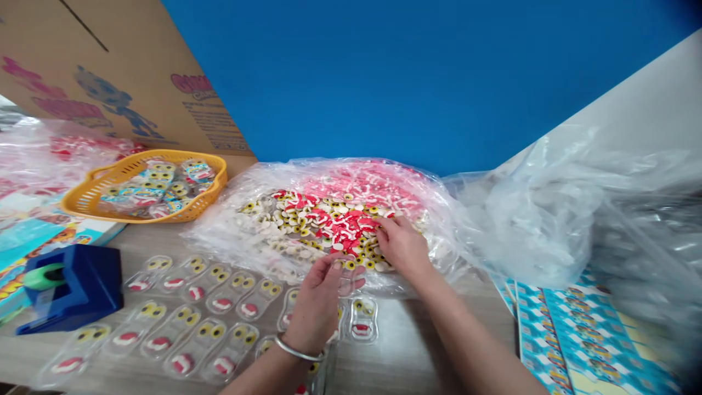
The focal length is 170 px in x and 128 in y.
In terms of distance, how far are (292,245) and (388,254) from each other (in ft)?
0.63

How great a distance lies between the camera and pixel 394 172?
15.27 inches

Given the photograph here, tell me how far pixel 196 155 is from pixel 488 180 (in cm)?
74.6

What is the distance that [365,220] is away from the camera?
37.9 cm

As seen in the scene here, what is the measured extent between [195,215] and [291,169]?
24.5 cm

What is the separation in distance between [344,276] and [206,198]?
0.35 metres

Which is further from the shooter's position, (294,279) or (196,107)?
(196,107)

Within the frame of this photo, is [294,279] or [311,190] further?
[311,190]

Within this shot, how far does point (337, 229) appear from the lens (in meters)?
0.38

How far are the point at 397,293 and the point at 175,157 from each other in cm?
63.6

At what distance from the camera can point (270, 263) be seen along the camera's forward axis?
0.33m

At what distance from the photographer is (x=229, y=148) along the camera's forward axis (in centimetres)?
52.3

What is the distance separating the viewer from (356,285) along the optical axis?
286 millimetres

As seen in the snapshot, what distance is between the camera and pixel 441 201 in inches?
13.87

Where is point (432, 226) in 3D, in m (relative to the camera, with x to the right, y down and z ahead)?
(0.175, 0.080, 0.345)

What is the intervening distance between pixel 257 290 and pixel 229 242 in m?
0.13

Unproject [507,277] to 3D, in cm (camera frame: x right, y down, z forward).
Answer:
(33.5, 22.0, 35.2)

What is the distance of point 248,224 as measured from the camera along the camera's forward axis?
0.37m

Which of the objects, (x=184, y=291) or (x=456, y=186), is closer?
(x=184, y=291)

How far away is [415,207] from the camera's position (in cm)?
36.0

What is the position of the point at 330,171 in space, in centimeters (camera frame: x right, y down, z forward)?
(-3.4, -8.1, 40.2)
